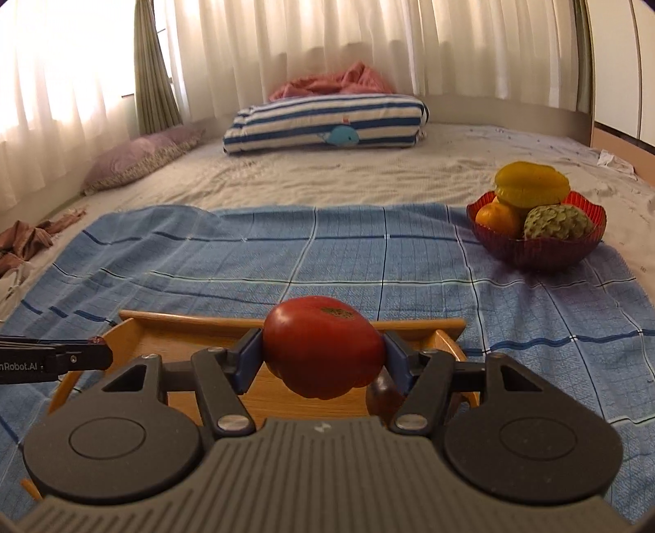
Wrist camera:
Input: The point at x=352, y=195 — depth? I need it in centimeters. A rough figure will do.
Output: ~59 centimeters
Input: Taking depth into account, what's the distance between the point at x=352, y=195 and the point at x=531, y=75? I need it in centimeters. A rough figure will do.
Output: ~126 centimeters
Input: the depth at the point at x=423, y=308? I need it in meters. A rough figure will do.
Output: ~0.30 meters
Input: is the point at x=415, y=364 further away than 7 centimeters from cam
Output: yes
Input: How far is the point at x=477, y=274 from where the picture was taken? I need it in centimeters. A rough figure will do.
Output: ~33 centimeters
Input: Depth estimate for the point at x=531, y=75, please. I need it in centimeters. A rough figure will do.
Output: ~99 centimeters
